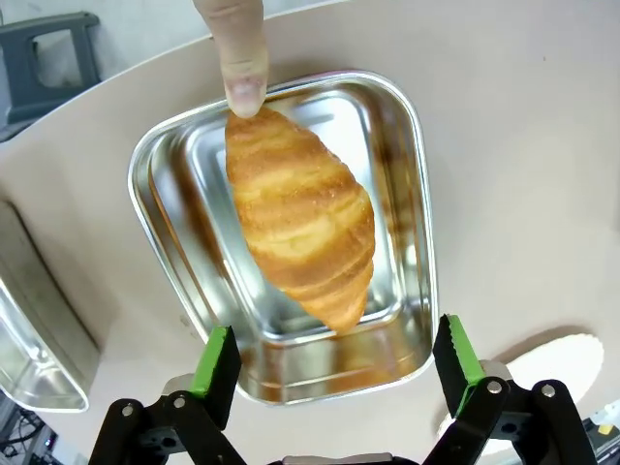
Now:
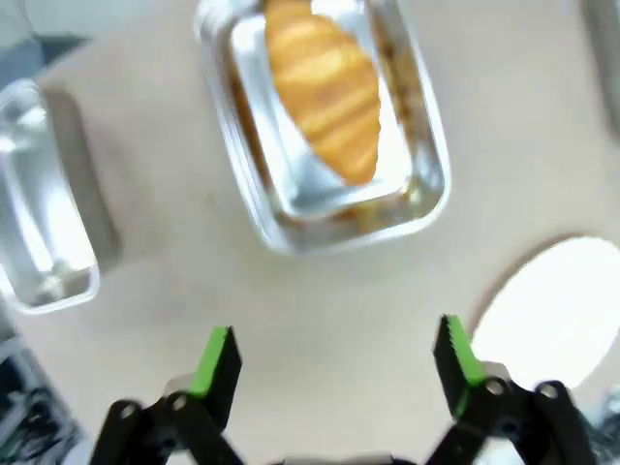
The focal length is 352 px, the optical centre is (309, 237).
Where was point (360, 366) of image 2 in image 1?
[337, 435]
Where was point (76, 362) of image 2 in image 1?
[73, 419]
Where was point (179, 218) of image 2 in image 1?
[153, 332]
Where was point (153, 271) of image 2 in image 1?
[134, 368]
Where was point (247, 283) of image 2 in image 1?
hidden
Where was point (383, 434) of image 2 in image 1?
out of view
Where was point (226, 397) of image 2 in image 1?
on the gripper
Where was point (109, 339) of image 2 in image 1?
[102, 408]
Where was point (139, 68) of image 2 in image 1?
[78, 179]
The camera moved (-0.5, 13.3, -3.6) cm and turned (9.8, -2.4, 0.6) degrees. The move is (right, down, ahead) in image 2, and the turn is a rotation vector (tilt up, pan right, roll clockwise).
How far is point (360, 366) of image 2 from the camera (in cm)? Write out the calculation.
Same point in image 1: (337, 435)
Lens distortion: too large to triangulate
Depth by eye ~ 31.9 cm
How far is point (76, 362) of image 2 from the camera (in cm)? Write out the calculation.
Same point in image 1: (73, 419)
Lens distortion: too large to triangulate
Depth by eye ~ 32.4 cm
